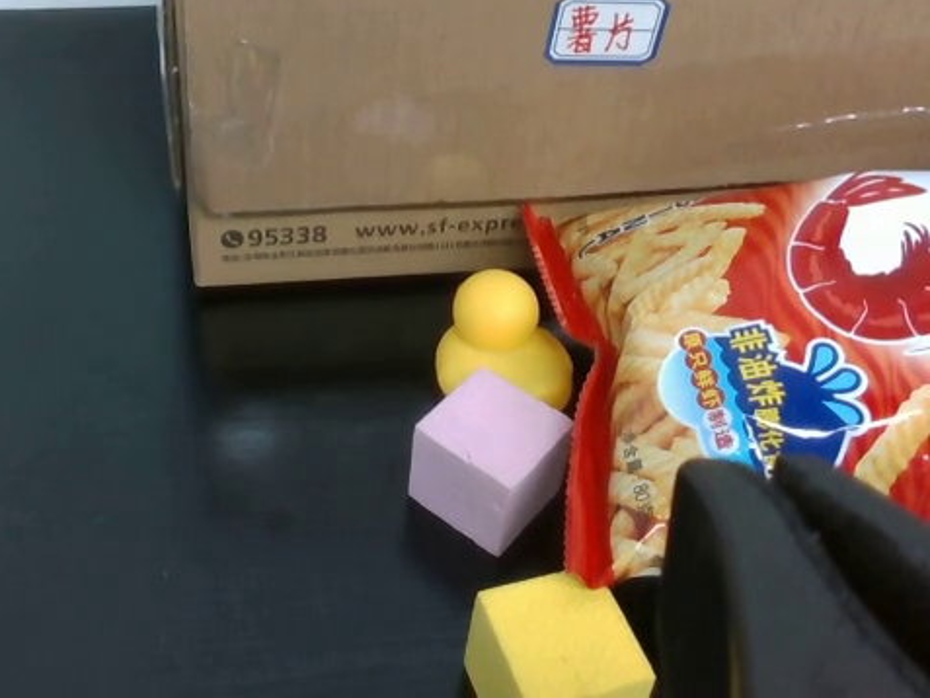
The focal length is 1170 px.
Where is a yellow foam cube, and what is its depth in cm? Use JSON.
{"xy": [552, 640], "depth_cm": 31.3}
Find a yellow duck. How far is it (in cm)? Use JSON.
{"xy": [502, 334], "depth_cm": 40.4}
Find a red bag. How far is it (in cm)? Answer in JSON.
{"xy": [776, 330], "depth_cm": 33.8}
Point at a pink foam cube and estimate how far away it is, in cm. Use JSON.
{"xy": [490, 457], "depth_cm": 36.1}
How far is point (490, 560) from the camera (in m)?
0.371
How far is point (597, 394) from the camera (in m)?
0.363
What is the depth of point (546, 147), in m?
0.418
